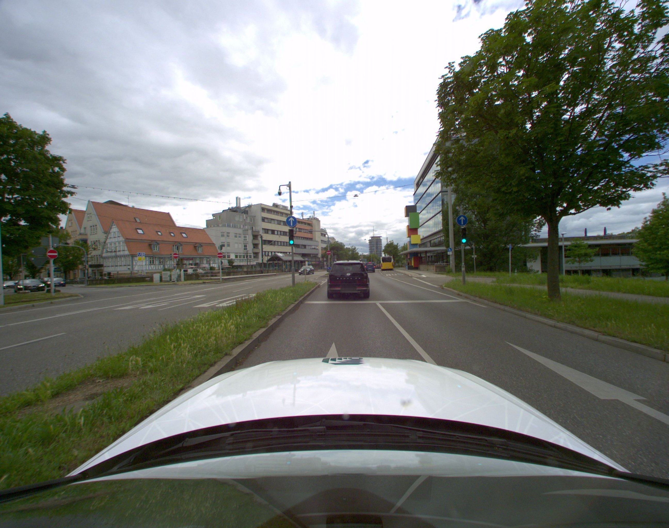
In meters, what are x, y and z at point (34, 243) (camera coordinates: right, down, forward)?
(-21.48, -1.32, 17.62)

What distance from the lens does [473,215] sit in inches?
1122

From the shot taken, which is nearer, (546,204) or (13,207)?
(546,204)

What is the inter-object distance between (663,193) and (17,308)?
45.7 meters

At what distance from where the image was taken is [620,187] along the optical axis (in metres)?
6.87

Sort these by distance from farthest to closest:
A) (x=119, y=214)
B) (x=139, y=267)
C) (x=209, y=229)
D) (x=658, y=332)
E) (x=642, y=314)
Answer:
(x=209, y=229), (x=119, y=214), (x=139, y=267), (x=642, y=314), (x=658, y=332)

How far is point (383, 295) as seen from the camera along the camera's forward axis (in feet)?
39.7

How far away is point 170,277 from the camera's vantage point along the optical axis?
31.7m

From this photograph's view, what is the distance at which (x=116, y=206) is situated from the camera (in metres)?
59.4

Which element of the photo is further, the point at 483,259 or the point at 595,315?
the point at 483,259

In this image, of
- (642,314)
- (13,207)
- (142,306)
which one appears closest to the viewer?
(642,314)

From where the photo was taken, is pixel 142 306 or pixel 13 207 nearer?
pixel 142 306

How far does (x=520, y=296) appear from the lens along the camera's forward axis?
8939 millimetres

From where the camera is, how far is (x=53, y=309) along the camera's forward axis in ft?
34.3

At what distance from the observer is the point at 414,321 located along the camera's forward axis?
6.42m

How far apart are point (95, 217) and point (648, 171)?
76.8m

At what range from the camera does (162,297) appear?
13.6 m

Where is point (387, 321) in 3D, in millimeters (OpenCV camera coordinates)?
(1245, 1525, 6523)

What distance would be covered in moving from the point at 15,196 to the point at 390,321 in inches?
1090

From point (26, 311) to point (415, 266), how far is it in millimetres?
45778

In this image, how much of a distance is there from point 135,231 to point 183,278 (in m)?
27.7

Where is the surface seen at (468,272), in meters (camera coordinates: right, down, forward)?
(14.98, 1.12, 29.01)

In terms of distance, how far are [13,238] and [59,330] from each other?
15473 mm
